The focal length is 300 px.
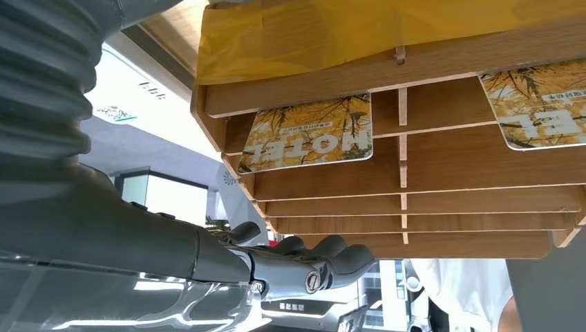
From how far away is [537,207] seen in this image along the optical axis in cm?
17.4

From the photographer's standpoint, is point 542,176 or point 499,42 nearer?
point 499,42

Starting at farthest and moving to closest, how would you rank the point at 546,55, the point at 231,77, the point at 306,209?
1. the point at 306,209
2. the point at 231,77
3. the point at 546,55

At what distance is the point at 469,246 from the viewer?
219mm

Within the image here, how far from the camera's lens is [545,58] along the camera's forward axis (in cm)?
10.6

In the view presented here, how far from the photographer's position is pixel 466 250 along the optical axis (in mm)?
220

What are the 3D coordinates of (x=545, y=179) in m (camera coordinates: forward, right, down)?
(0.155, 0.134, 0.005)

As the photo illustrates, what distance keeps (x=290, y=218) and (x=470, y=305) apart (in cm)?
83.2

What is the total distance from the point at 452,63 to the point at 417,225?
5.08 inches

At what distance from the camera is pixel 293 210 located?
0.222 m

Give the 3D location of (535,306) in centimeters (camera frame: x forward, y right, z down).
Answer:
(24.0, 19.8, 11.1)

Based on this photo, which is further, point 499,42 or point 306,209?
point 306,209

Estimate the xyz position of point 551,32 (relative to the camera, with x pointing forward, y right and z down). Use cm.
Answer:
(10.8, 9.5, -5.0)

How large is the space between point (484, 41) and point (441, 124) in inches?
1.44

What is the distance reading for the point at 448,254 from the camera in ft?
0.734

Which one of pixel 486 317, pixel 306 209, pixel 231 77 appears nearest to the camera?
pixel 231 77

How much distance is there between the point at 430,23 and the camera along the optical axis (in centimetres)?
12.0

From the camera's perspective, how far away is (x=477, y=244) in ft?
0.711

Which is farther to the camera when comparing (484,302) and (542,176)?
(484,302)

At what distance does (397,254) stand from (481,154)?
0.104m

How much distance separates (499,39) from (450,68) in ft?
0.065

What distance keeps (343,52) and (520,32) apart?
0.067m

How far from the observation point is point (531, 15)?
0.362ft
